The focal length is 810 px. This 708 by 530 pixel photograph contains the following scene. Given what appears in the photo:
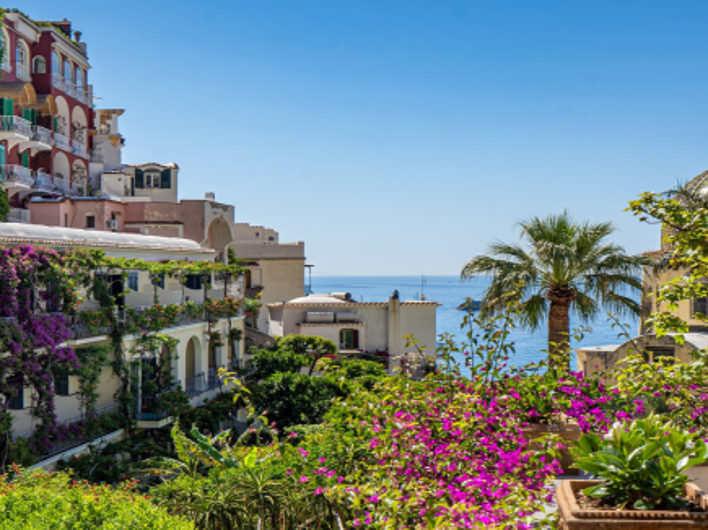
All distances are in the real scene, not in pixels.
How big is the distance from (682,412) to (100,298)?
20353mm

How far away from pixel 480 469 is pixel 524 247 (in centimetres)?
1735

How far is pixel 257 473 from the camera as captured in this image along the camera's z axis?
8.75m

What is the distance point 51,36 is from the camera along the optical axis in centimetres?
4341

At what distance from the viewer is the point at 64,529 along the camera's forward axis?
8276 millimetres

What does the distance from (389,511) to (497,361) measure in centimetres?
222

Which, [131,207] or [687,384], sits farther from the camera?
[131,207]

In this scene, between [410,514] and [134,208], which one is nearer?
[410,514]

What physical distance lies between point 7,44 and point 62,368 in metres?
23.4

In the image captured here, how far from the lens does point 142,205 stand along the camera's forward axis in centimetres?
4344

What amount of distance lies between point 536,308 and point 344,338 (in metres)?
25.5

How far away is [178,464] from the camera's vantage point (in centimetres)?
1145

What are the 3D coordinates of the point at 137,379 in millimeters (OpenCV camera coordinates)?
(-7384, 3917, 27149)

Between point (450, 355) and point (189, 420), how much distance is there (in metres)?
20.8

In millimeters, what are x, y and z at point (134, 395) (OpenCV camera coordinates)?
(-7325, 4371, 26536)

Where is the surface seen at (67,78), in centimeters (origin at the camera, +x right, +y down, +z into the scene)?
(-1660, -1081, 4551)

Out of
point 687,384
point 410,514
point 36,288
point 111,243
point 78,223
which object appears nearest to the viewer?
point 410,514

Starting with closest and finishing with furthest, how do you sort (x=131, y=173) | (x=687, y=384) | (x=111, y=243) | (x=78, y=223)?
(x=687, y=384), (x=111, y=243), (x=78, y=223), (x=131, y=173)

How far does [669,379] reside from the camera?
8.33 m

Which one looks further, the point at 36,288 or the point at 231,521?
the point at 36,288

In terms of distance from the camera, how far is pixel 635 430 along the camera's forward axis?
535 cm

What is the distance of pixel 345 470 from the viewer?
8.18m

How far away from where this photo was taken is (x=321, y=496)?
825cm
